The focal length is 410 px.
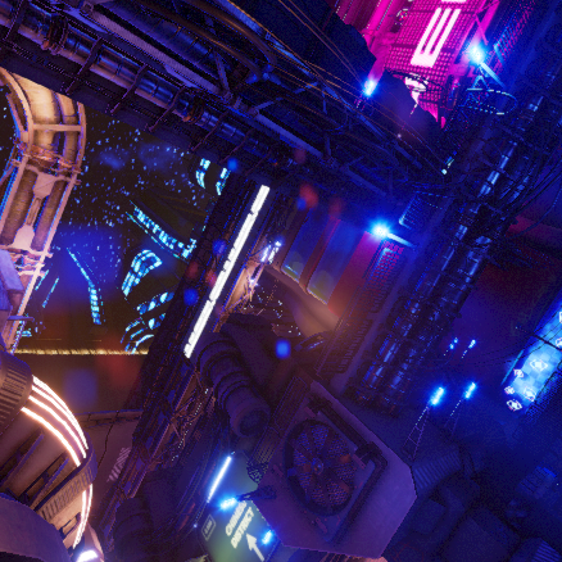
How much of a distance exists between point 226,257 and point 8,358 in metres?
49.1

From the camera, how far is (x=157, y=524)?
1370 inches

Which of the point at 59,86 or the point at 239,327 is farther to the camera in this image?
the point at 239,327

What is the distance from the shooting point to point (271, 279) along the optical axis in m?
65.3

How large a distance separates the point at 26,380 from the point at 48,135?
1576 centimetres

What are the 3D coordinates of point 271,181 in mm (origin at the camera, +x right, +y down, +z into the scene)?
(-530, -4893, 19492)

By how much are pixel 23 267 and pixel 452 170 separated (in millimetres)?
19376

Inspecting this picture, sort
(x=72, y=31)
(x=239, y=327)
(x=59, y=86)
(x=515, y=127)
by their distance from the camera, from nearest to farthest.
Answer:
(x=72, y=31)
(x=59, y=86)
(x=515, y=127)
(x=239, y=327)

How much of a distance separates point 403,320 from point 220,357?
14642 millimetres

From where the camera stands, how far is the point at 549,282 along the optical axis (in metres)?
33.1

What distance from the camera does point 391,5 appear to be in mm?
35318

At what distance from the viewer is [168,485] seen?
38805 mm

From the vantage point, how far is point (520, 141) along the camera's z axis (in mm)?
17908

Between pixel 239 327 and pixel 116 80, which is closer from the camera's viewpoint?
pixel 116 80

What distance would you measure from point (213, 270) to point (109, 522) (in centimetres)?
4127

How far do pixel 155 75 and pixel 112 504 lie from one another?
70.6m

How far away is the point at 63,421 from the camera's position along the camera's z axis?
19.9 feet

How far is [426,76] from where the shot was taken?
31741 millimetres

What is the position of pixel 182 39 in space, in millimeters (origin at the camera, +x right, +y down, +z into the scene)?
(-2461, -6043, 9546)

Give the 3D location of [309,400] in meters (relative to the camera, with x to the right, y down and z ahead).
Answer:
(1.23, 5.40, 19.68)

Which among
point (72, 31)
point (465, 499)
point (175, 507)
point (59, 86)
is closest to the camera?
point (72, 31)

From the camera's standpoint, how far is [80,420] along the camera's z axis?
1135 centimetres

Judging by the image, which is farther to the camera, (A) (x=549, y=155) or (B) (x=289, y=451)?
(B) (x=289, y=451)
